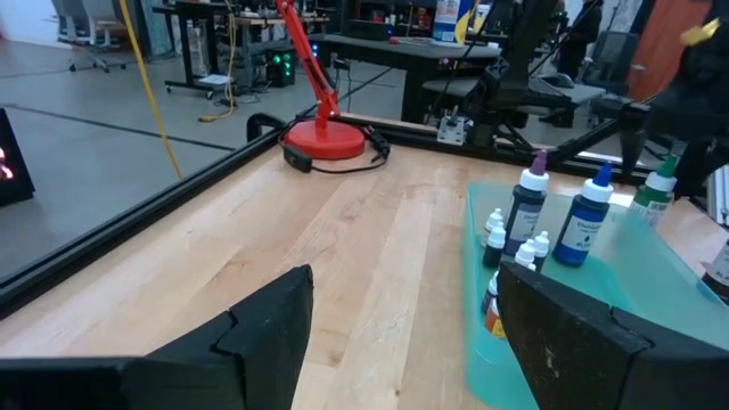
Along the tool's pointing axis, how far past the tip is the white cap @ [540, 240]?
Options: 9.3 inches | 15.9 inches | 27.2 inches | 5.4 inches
9.3 inches
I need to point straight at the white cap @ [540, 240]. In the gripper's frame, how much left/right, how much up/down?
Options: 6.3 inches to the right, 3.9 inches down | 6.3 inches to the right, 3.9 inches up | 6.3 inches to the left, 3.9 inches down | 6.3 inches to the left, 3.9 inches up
6.3 inches to the right, 3.9 inches down
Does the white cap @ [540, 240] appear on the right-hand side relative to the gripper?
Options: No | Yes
Yes
